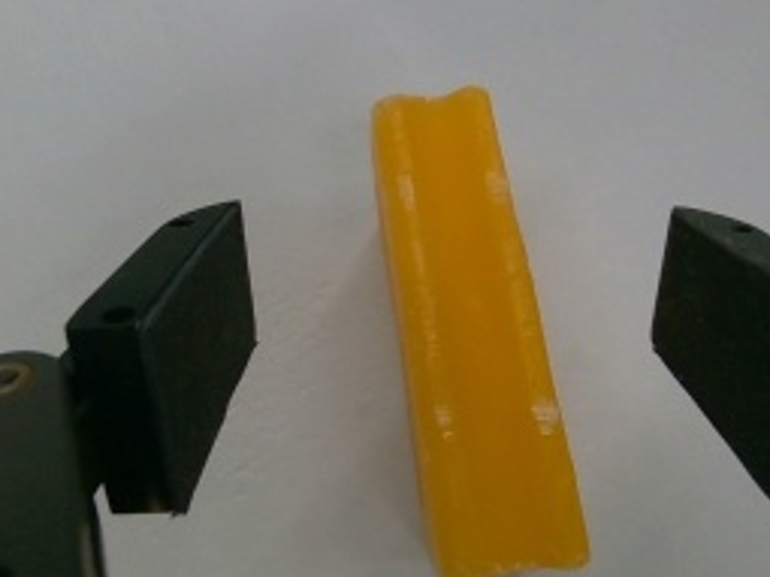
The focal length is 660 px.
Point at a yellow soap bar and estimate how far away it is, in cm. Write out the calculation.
Location: (472, 342)
Opposite edges: (427, 97), (513, 572)
Apparent size = √((513 − 427)² + (572 − 97)²) = 483 px
Real size ≈ 10.4 cm
Distance = focal length × real size ÷ apparent size = 660 × 10.4 ÷ 483 = 14.2 cm
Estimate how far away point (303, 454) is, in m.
0.188
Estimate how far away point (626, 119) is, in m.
0.234
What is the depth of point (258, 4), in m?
0.247
